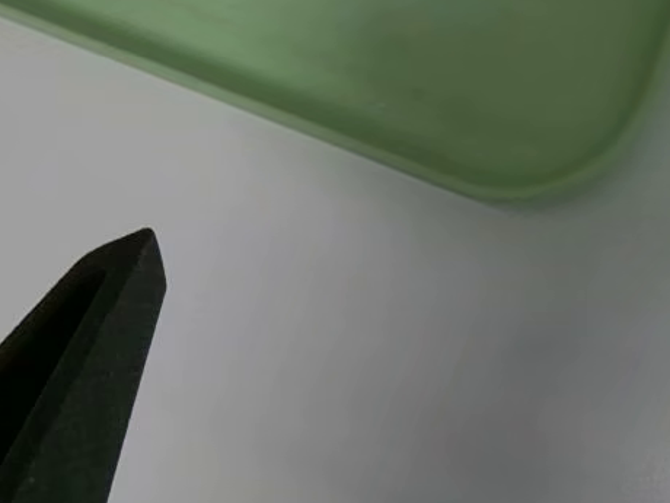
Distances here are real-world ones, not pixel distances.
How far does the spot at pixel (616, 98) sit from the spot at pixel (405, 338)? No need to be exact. 3 in
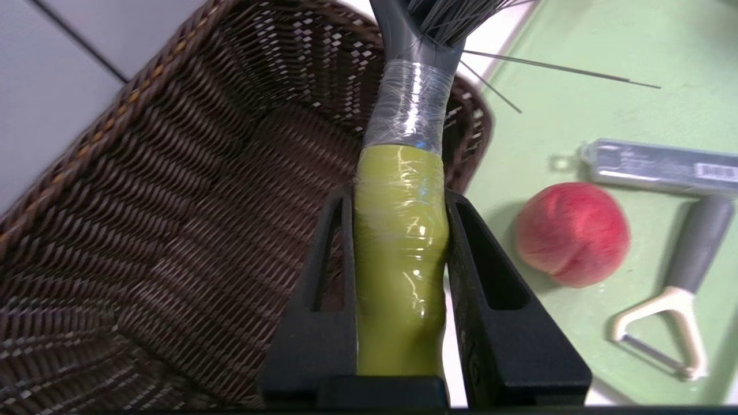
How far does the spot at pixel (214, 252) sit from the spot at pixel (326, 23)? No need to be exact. 8 in
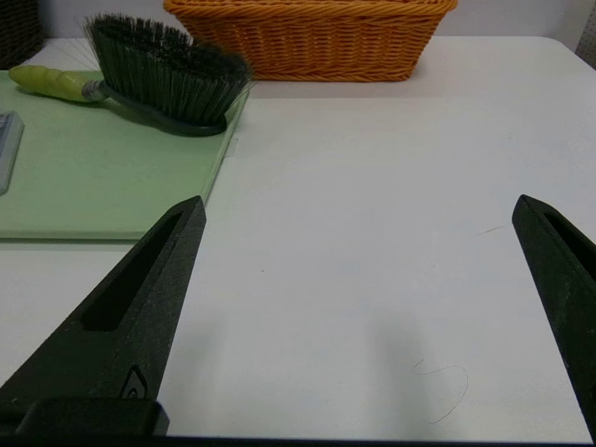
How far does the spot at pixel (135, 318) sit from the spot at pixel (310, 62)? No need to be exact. 16 in
